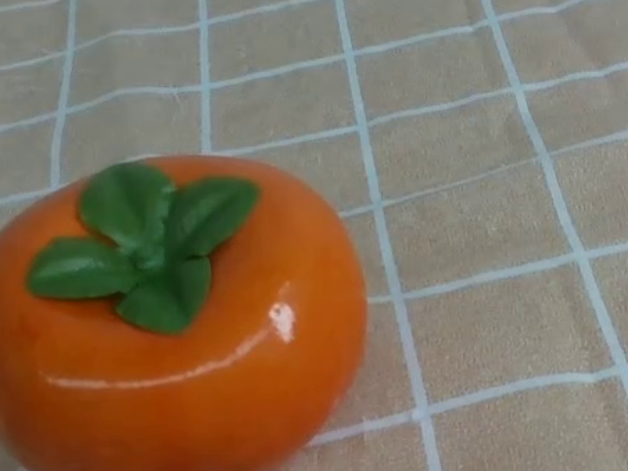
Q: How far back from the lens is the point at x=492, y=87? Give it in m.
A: 0.379 m.
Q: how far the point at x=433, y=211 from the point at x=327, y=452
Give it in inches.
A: 3.3 in.
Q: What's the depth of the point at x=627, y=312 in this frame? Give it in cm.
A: 29.9 cm.
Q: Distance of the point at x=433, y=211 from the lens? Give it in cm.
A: 34.2 cm.
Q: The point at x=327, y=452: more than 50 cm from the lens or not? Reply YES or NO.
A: NO.
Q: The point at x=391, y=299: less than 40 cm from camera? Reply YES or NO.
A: YES.
